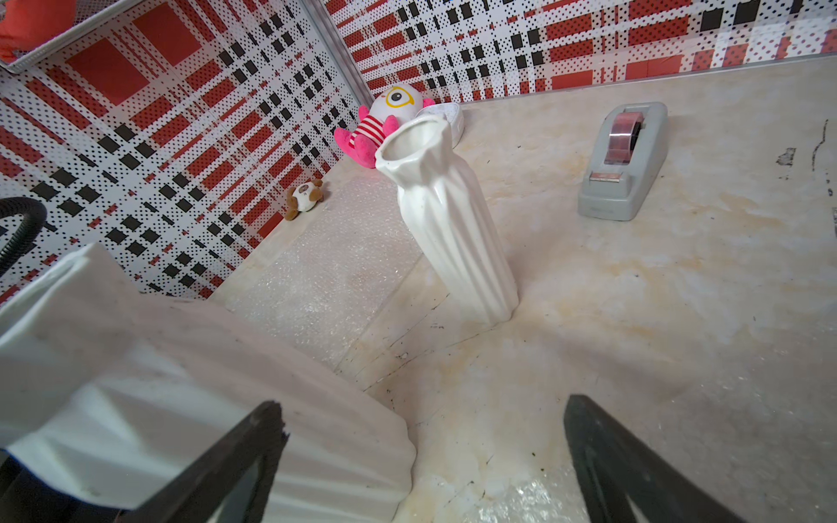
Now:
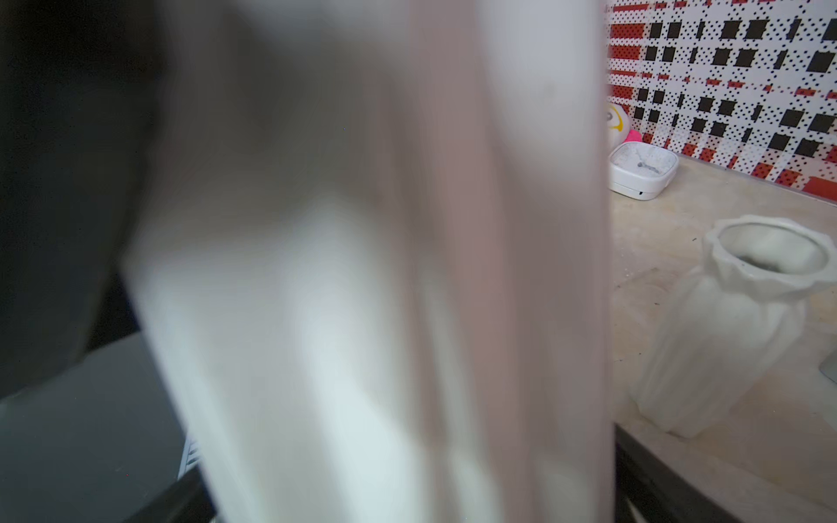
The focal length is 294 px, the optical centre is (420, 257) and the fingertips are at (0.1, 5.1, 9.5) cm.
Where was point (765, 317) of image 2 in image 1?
[434, 193]
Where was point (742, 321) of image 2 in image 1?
[426, 206]
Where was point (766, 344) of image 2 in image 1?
[448, 214]
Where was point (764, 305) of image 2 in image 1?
[430, 186]
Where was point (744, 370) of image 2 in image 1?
[463, 238]
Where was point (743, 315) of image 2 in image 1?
[424, 201]
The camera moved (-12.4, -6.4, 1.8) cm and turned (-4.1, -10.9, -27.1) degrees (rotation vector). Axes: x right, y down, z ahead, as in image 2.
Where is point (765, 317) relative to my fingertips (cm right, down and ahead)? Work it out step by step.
Same point in image 1: (434, 193)
Lens distortion: small
With the camera's turn undone = (434, 193) rotated by (4.1, 10.9, 27.1) degrees = (525, 196)
Disparity in x = 525 - 765 = -240 px
Pixels from centre = 525 - 420 = 105 px
Depth = (focal length × move right - pixels from centre × move ahead) / disparity = (294 × (-12.4) - 105 × 1.8) / (-240) = (-3645.6 - 189) / (-240) = -3834.6 / (-240) = 16.0 cm
Right of the camera ≈ 18.9 cm
Down from the camera ≈ 3.1 cm
Offset = (right, down, depth) - fingertips = (18.9, 3.1, 16.0) - (0.1, 5.1, 9.5) = (18.8, -2.0, 6.5) cm
Between the fingers? no
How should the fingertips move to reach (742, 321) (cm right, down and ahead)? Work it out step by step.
Same point in image 1: (426, 206)
Lens distortion: small
With the camera's turn undone = (426, 206) rotated by (4.1, 10.9, 27.1) degrees = (510, 205)
Disparity in x = 510 - 742 = -232 px
Pixels from centre = 510 - 420 = 90 px
Depth = (focal length × move right - pixels from centre × move ahead) / disparity = (294 × (-12.4) - 90 × 1.8) / (-232) = (-3645.6 - 162) / (-232) = -3807.6 / (-232) = 16.4 cm
Right of the camera ≈ 18.0 cm
Down from the camera ≈ 3.4 cm
Offset = (right, down, depth) - fingertips = (18.0, 3.4, 16.4) - (0.1, 5.1, 9.5) = (17.9, -1.7, 6.9) cm
Between the fingers? no
